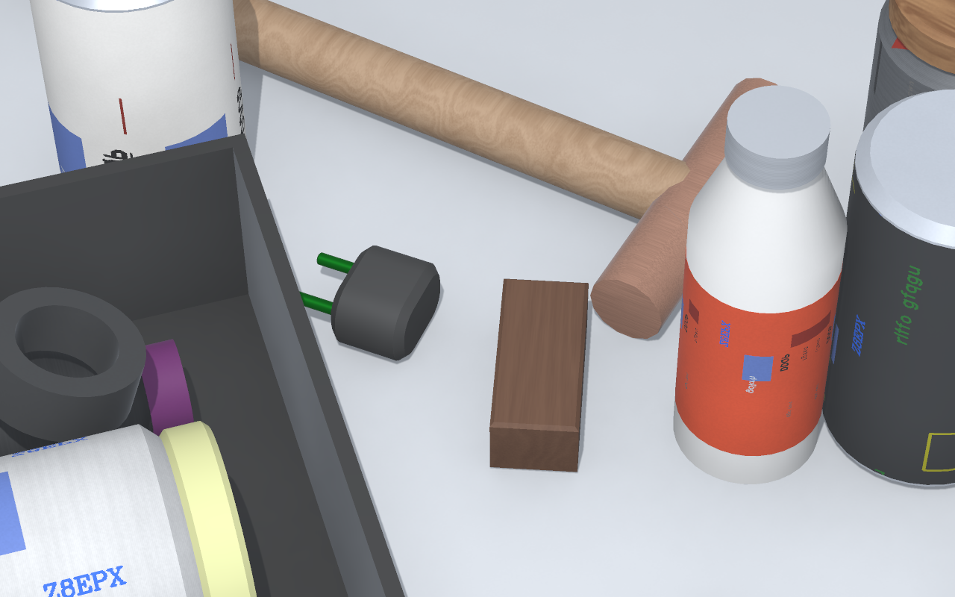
The distance from the hammer at pixel (512,144) to the spot at (818,593) is 8.0 inches.
Seen from the camera, the bottle at pixel (760,292) lies at a depth of 31.6 inches.
The spot at (347,262) lies at a distance from the charger at pixel (380,301) of about 1.2 inches.
By my estimate, the hammer at pixel (512,144) is 37.3 inches from the camera.
Between the spot at (789,67) and the bottle at pixel (760,292), the distance is 8.6 inches.
The charger at pixel (380,301) is at a depth of 35.1 inches.
The range from the camera to the spot at (347,262) is 36.1 inches.
